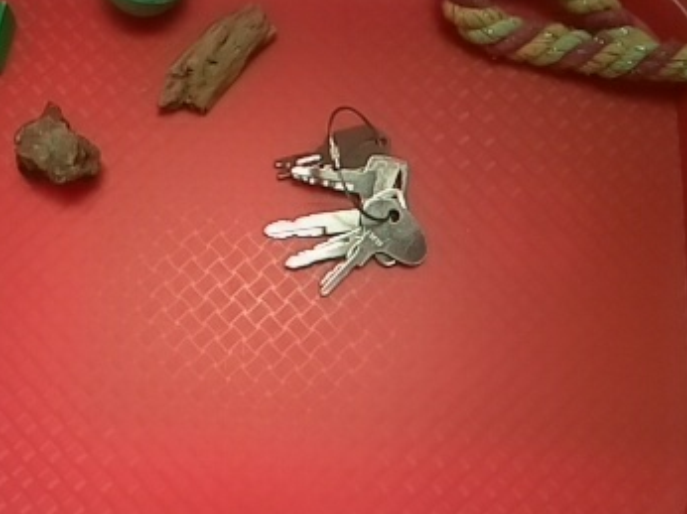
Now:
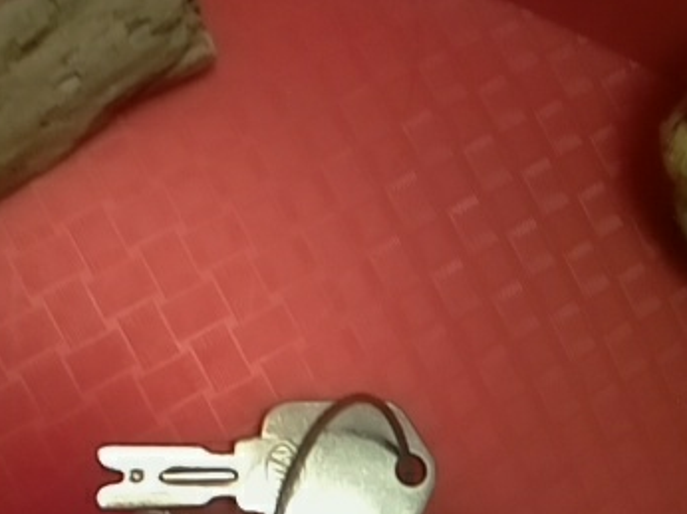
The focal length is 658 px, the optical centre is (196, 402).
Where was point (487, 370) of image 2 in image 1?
[402, 106]
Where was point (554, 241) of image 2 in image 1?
[416, 57]
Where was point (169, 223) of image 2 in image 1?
[277, 88]
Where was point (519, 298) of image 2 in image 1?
[408, 80]
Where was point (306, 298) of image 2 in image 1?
[330, 99]
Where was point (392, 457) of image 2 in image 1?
[373, 140]
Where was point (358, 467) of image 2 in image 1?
[362, 145]
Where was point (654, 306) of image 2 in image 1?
[465, 69]
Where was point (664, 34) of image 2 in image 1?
out of view
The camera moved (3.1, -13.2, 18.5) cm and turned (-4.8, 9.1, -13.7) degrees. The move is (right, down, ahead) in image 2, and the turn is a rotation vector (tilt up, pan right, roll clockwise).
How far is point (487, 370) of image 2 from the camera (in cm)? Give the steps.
Match in image 1: (402, 106)
Lens distortion: small
Without the rotation = (402, 106) rotated by (4.8, -9.1, 13.7) degrees = (368, 98)
Shift in y = 98 - 370 = -272 px
Pixels from centre = 98 - 402 = -304 px
Depth = (focal length * move down - pixels from centre * move ahead) / shift = (658 * (-13.2) - (-304) * 18.5) / (-272) = (-8685.6 - (-5624)) / (-272) = -3061.6 / (-272) = 11.3 cm
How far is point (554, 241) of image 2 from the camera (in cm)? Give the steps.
Match in image 1: (416, 57)
Lens distortion: too large to triangulate
Estimated depth ≈ 10.9 cm
